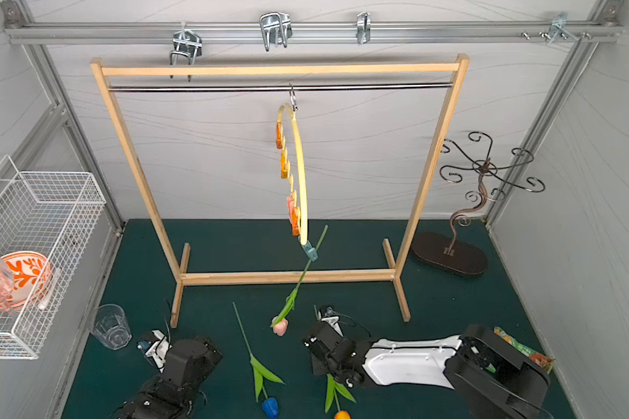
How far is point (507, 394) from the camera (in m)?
0.488
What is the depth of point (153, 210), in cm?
86.2
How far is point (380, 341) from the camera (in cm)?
68.0
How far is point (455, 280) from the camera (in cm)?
110.9
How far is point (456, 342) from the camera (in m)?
0.538
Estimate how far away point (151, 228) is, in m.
0.891
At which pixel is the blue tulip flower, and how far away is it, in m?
(271, 407), 0.839 m
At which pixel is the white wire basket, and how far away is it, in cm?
(39, 225), 78.9 cm
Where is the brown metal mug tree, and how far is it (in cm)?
(431, 249), 114.5 cm
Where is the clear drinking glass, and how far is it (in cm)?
(111, 328), 98.8 cm
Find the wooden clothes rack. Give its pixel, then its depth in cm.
(393, 276), 108.1 cm
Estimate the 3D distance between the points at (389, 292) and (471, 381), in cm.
61.0
